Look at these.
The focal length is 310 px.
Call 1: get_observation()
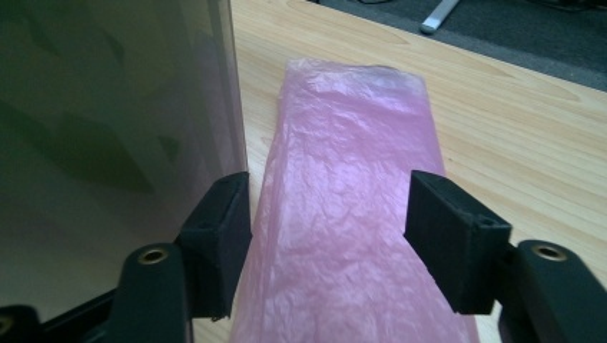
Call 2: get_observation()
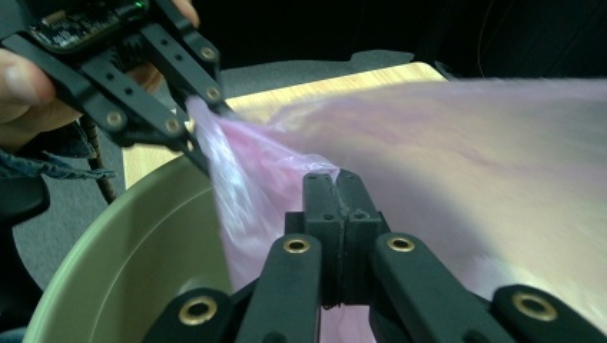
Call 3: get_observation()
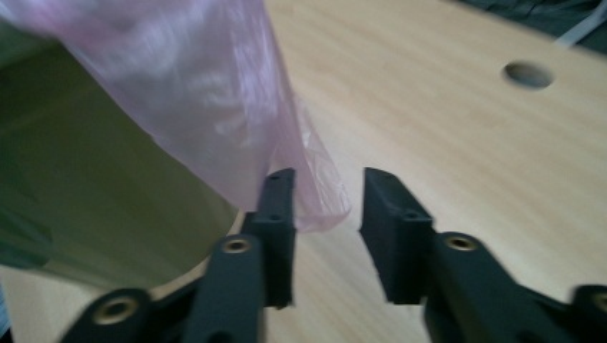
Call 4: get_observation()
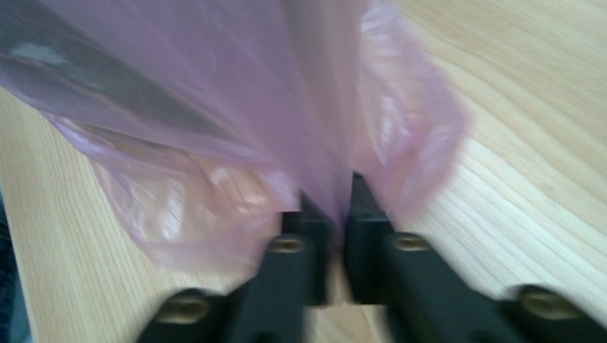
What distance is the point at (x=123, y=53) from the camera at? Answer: 18.4 centimeters.
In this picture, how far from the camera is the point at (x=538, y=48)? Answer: 17.2 centimeters.
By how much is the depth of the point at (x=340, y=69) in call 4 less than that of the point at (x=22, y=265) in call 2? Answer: 28.8 centimeters.
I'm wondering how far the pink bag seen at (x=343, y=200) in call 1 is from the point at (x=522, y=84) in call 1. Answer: 19.0 centimeters.
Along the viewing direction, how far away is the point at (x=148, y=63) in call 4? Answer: 18.0 centimeters.
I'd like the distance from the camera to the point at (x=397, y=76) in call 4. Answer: 17.2 centimeters.
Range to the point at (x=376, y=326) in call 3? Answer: 20.9 centimeters.
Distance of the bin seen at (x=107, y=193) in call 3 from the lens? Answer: 15.5 centimeters.
